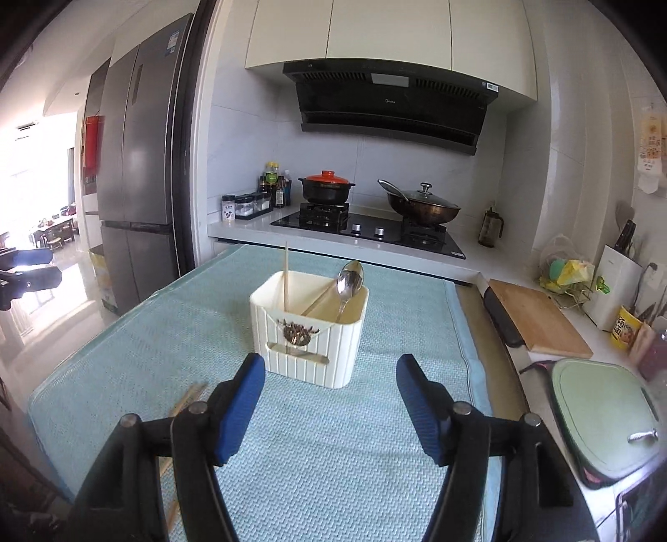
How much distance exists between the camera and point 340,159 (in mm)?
1232

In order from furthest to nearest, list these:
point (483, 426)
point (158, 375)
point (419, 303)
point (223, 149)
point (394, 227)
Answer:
point (394, 227), point (223, 149), point (419, 303), point (158, 375), point (483, 426)

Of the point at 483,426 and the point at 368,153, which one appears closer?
the point at 483,426

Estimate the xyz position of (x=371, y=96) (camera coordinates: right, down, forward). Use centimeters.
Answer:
(18.7, -85.8, 89.5)

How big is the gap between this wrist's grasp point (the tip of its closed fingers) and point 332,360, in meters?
0.224

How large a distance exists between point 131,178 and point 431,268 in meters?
1.391

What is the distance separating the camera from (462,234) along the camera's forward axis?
47.37 inches

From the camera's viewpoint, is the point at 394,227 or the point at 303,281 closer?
the point at 303,281

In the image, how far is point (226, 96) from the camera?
30.24 inches

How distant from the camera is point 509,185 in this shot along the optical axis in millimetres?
918

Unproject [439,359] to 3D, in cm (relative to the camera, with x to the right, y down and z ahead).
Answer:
(20.8, 13.3, 44.0)

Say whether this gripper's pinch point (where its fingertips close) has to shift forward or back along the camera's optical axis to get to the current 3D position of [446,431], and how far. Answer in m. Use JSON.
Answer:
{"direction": "back", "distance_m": 0.065}

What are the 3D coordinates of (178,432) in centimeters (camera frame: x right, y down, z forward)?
(-4.7, 4.4, 6.0)

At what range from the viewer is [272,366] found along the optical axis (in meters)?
0.383

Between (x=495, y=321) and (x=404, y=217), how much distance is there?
23.04 inches

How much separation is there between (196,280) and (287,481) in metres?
0.571

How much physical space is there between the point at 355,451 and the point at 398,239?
78.7cm

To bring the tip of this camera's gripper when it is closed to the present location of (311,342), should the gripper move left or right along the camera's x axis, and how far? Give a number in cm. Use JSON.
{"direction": "left", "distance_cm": 2.6}

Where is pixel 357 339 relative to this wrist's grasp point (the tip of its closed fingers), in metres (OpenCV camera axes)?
(0.036, 0.031, 0.210)

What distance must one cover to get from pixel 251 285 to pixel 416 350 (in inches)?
17.00

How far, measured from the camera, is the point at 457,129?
0.897 m

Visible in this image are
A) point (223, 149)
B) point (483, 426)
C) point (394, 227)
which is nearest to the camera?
point (483, 426)

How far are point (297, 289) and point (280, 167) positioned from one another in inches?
44.47

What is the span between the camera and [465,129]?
877mm

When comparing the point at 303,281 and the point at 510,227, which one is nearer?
the point at 303,281

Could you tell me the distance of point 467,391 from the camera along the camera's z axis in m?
0.373

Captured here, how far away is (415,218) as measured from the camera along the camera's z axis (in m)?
0.926
